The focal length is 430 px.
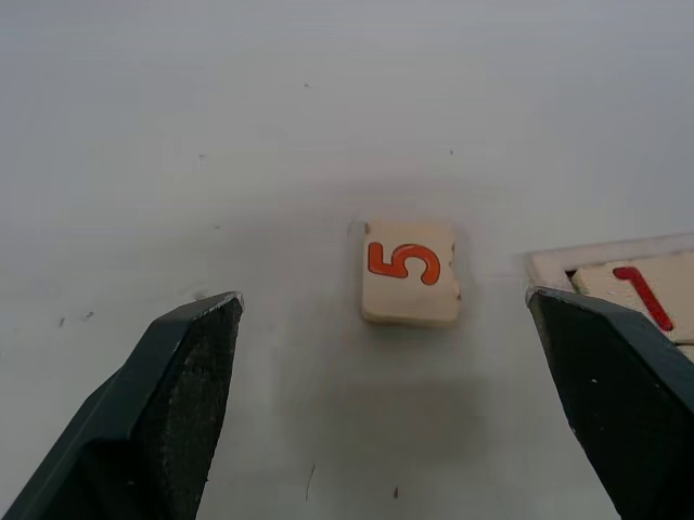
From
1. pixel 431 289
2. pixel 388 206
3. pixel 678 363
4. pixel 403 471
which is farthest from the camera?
pixel 388 206

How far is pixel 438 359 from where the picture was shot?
112 mm

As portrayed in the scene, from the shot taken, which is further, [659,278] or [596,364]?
[659,278]

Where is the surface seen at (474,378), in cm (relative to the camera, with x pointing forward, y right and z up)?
(10.9, 3.3, -3.0)

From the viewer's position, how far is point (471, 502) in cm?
9.2

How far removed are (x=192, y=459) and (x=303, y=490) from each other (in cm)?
3.3

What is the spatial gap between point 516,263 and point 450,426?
5.5cm

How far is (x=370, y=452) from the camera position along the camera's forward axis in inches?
3.90

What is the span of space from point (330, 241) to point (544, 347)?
0.068 m

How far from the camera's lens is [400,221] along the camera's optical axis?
135mm

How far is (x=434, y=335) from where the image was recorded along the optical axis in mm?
116

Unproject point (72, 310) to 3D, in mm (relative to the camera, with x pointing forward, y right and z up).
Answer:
(117, -76, -14)

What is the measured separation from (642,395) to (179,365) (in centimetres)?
7.2

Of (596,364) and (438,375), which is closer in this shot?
(596,364)

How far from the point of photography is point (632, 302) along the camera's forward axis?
0.116 metres

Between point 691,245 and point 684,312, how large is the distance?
0.097 ft

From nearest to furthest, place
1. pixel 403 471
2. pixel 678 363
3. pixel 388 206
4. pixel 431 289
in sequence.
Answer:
pixel 678 363 < pixel 403 471 < pixel 431 289 < pixel 388 206

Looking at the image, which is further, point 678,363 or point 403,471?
point 403,471

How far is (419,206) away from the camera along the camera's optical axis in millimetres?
143

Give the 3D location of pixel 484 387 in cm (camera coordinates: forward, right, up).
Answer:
(10.7, 3.5, -3.2)

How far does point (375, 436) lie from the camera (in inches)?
3.98

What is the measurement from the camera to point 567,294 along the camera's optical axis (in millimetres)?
90

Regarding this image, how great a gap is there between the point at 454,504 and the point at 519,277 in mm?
66
